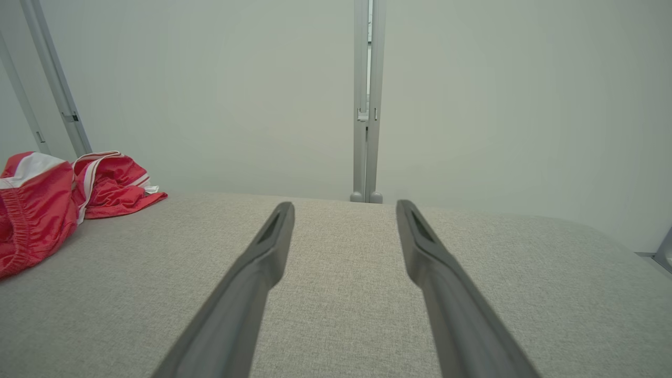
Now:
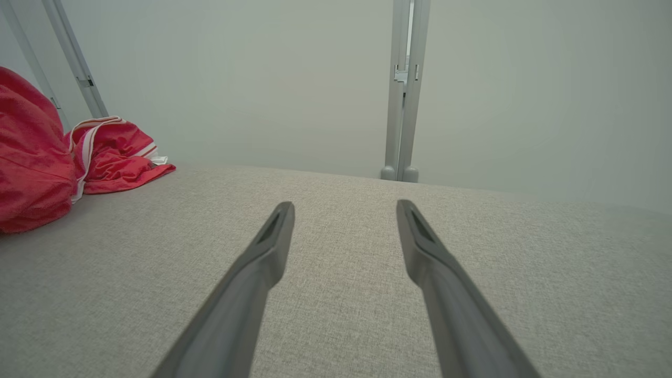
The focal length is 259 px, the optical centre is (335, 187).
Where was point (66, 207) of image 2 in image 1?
[74, 228]
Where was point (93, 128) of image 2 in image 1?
[95, 161]
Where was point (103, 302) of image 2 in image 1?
[124, 298]
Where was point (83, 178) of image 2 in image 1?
[84, 205]
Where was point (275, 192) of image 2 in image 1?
[259, 212]
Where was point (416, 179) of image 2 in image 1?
[381, 202]
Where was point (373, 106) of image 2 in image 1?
[340, 141]
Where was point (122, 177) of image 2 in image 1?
[121, 204]
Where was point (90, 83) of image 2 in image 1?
[75, 118]
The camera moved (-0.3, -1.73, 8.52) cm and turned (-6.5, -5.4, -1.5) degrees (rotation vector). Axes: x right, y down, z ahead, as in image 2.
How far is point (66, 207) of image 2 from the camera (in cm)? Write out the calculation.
Same point in image 1: (74, 228)
Lens distortion: too large to triangulate
Estimated depth ~ 32.8 cm
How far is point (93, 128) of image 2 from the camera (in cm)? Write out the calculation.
Same point in image 1: (95, 161)
Lens distortion: too large to triangulate
Estimated depth ~ 40.0 cm
